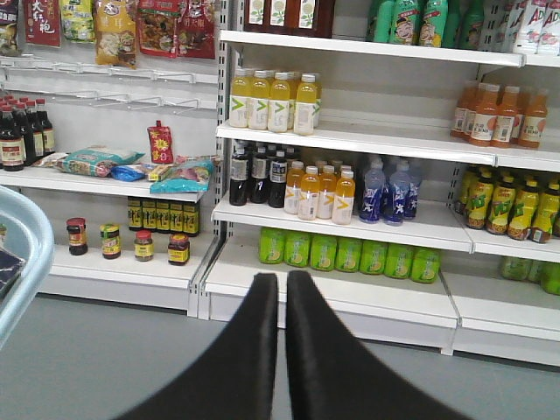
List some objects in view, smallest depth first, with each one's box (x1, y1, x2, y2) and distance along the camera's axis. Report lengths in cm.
- light blue basket: [0, 186, 54, 349], 30.9 cm
- orange juice bottle: [490, 86, 520, 148], 143.3 cm
- orange juice bottle: [468, 84, 500, 146], 144.4 cm
- orange juice bottle: [332, 170, 355, 225], 146.5 cm
- green bottle: [458, 0, 485, 50], 147.4 cm
- orange juice bottle: [518, 88, 549, 148], 147.8 cm
- orange juice bottle: [317, 165, 338, 219], 148.8 cm
- orange juice bottle: [298, 166, 320, 220], 149.1 cm
- orange juice bottle: [451, 80, 479, 137], 153.0 cm
- white metal shelf: [0, 167, 203, 202], 158.5 cm
- red snack bag: [178, 0, 215, 59], 161.3 cm
- teal snack bag: [410, 248, 440, 284], 163.8 cm
- teal snack bag: [384, 243, 414, 279], 164.1 cm
- teal snack bag: [360, 241, 388, 275], 164.9 cm
- teal snack bag: [310, 234, 338, 271], 165.4 cm
- small glass jar: [134, 230, 154, 262], 165.5 cm
- teal snack bag: [335, 237, 361, 272], 165.7 cm
- teal snack bag: [284, 231, 311, 268], 166.3 cm
- teal snack bag: [259, 228, 285, 264], 167.7 cm
- red snack bag: [147, 120, 174, 164], 177.3 cm

